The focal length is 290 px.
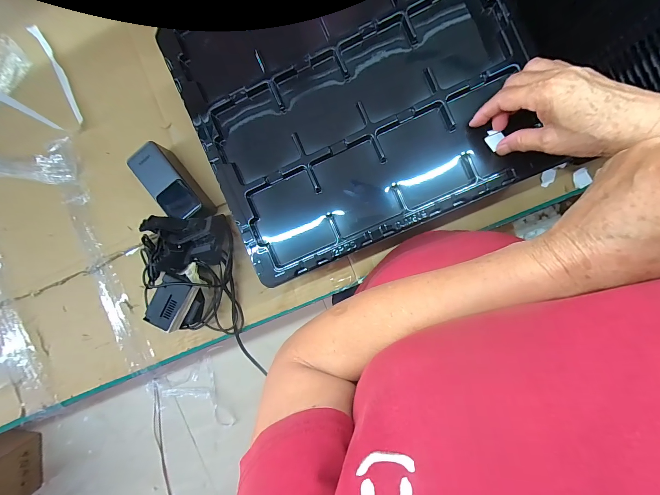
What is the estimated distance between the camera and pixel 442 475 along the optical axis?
118 millimetres

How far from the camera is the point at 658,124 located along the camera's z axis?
209 mm

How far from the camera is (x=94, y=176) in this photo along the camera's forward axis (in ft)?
1.565

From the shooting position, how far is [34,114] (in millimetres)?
416

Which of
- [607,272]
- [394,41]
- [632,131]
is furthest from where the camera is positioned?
[394,41]

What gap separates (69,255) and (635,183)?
0.798m

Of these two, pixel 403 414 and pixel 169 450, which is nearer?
pixel 403 414

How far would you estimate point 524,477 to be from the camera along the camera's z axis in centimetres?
10.8

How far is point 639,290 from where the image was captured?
6.01 inches

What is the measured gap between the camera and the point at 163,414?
1.268 metres

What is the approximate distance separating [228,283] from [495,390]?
404mm

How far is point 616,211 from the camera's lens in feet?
0.515

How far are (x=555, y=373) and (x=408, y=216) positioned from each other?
0.701 ft

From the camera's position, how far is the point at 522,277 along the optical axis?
18.1cm

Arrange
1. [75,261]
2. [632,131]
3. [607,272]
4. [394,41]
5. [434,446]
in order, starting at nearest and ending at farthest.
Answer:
[434,446], [607,272], [632,131], [394,41], [75,261]

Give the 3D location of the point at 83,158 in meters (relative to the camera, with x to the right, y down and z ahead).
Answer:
(-0.401, -0.144, 0.475)

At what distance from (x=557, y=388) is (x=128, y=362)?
602 mm

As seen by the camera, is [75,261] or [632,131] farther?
[75,261]

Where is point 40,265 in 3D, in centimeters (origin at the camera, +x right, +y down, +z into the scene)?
(-52.0, 3.2, 52.5)

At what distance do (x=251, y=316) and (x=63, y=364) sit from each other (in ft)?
1.201

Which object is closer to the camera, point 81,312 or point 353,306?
point 353,306

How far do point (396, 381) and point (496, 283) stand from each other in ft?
0.296

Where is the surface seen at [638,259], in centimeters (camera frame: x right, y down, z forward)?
(16.3, 0.7, 15.4)
